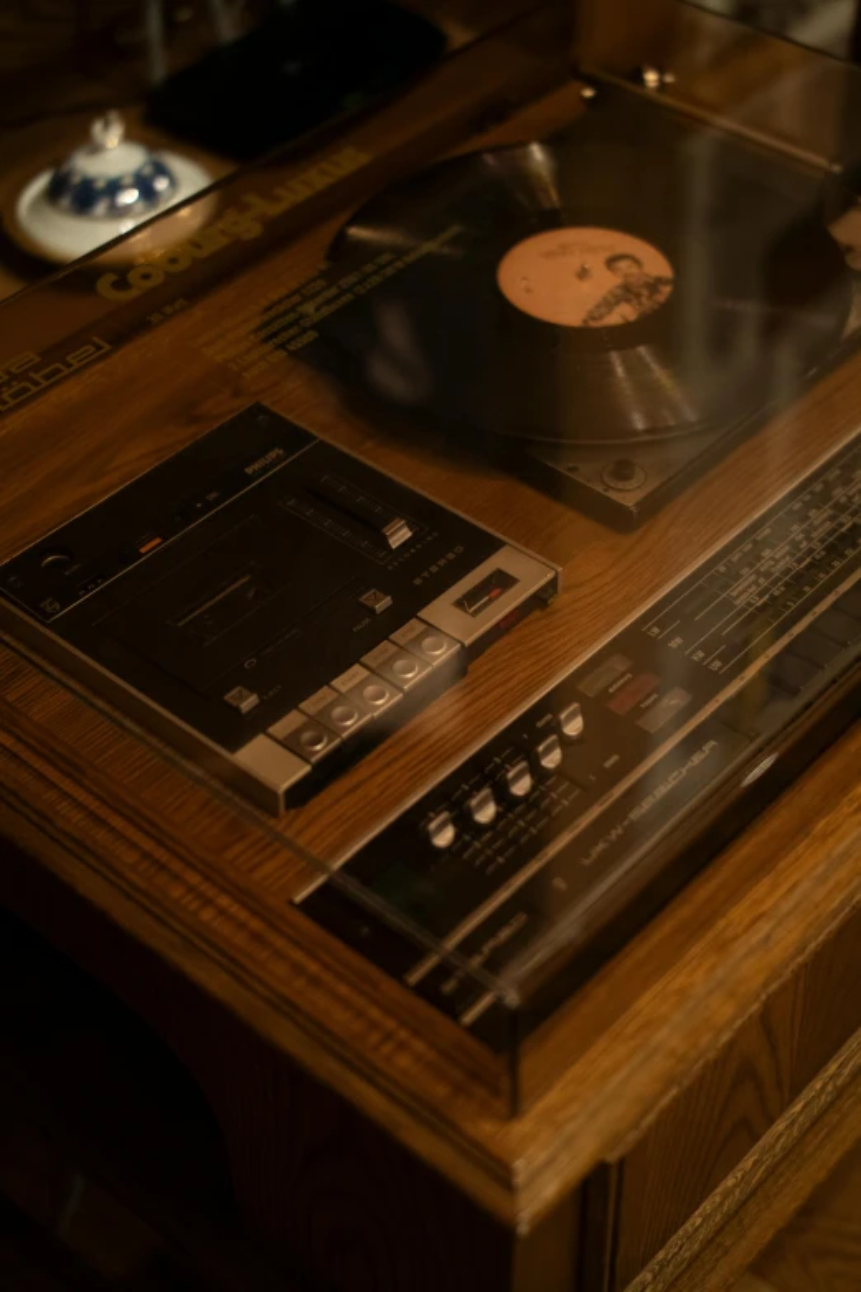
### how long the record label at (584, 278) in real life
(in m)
roughly 0.10 metres

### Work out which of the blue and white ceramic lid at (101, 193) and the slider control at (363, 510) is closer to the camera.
the slider control

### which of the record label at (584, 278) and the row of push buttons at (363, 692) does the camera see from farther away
the record label

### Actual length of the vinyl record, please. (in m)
roughly 0.29 metres

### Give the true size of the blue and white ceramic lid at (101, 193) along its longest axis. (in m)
roughly 0.12 metres

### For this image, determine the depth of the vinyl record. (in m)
roughly 1.45 metres

